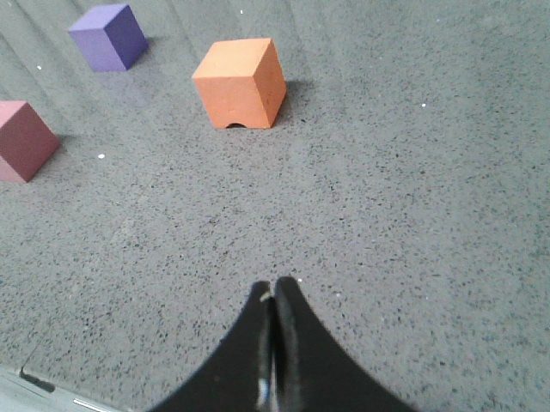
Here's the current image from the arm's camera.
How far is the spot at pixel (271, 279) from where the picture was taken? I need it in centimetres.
approx. 29.5 cm
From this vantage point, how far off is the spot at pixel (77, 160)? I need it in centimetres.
approx. 44.5 cm
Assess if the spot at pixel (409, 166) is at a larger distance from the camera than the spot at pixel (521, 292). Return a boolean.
true
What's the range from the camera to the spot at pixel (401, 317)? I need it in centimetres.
approx. 25.6 cm
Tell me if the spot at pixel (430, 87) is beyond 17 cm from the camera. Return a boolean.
true
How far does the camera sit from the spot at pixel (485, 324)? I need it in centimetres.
approx. 24.3 cm
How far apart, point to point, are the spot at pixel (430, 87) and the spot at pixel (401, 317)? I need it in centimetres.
approx. 23.0 cm
